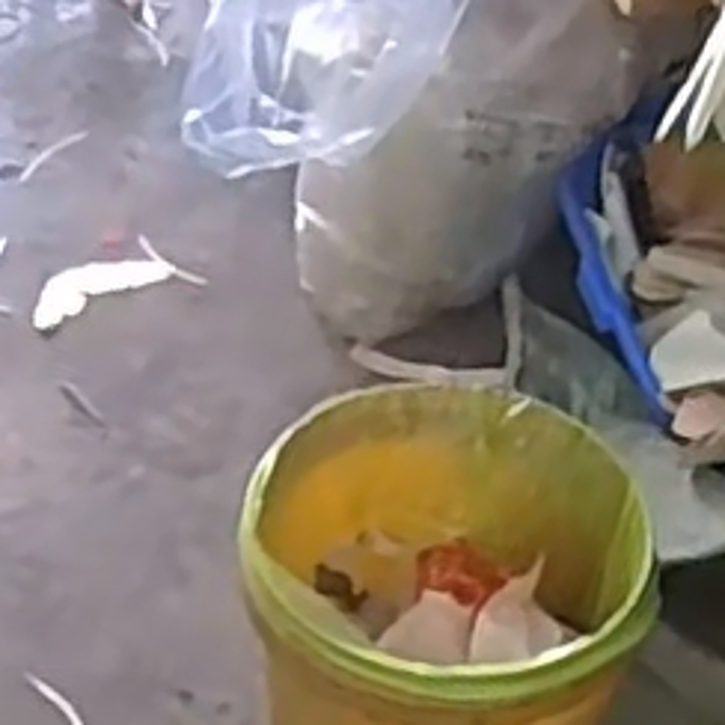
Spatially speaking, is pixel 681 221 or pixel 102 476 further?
pixel 681 221

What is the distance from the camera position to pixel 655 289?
1533 mm

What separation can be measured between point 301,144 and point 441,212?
197mm

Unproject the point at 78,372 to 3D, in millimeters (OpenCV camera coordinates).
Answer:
(-283, 10, 1635)

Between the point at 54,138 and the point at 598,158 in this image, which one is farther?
the point at 54,138

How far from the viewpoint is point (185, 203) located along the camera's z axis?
6.165 feet

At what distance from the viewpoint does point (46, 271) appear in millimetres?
1764

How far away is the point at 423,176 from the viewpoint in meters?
1.606

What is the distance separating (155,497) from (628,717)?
1.649 feet

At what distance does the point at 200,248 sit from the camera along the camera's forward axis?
1.811 m

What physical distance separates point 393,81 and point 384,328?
0.878 ft

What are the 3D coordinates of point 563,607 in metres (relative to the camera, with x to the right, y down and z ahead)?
(0.143, 0.175, 1.195)

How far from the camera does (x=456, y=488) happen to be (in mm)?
1205

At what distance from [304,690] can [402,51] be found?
65.5cm

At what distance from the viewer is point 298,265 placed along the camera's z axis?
1788 mm

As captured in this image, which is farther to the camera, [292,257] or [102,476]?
[292,257]

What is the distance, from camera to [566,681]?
104.1 centimetres

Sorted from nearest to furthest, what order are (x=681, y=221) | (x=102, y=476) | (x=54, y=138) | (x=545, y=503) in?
(x=545, y=503) < (x=102, y=476) < (x=681, y=221) < (x=54, y=138)

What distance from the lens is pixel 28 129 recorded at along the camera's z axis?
198.2 centimetres

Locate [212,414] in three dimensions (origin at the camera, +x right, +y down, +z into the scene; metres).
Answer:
(-0.144, 0.050, 1.577)

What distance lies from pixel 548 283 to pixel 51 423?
509 mm

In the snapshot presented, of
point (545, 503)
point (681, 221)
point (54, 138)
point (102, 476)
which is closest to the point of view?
point (545, 503)

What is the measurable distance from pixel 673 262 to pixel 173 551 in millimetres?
531
